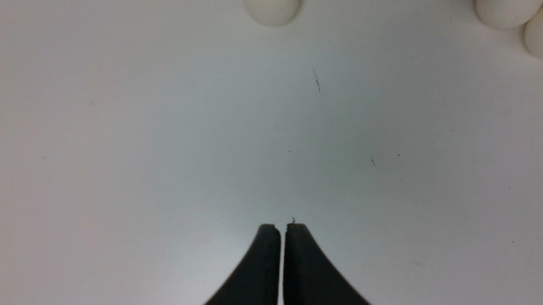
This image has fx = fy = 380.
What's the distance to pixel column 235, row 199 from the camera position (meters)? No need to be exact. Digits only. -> 0.28
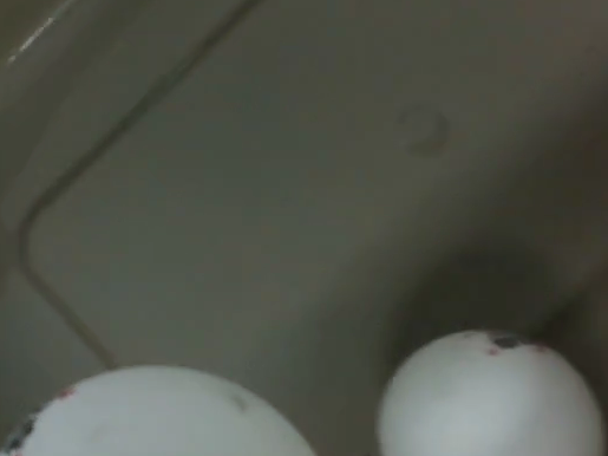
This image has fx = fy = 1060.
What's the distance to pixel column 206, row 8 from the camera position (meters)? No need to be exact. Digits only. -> 0.26
